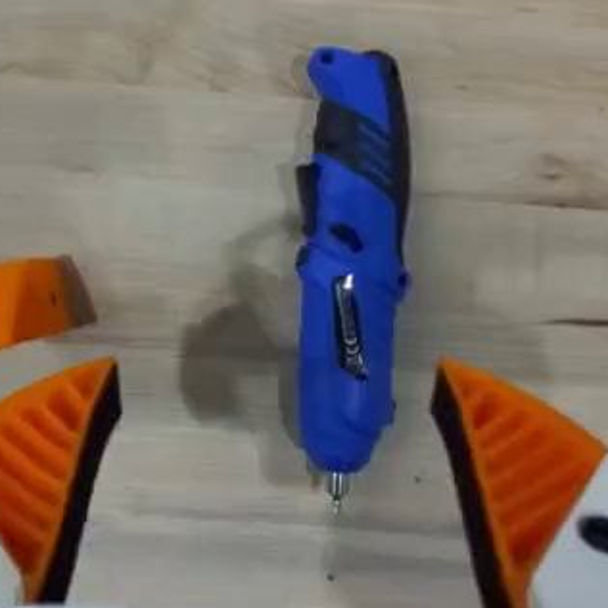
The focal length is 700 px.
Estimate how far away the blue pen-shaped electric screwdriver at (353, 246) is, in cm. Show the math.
Physical size: about 20.0 cm
Edges: (353, 52), (353, 472)
Apparent size = 472 - 52 = 420 px
Depth = focal length * physical size / apparent size = 700 * 20.0 / 420 = 33.3 cm
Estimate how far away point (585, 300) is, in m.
0.37
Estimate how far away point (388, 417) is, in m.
0.34
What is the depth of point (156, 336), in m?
0.38
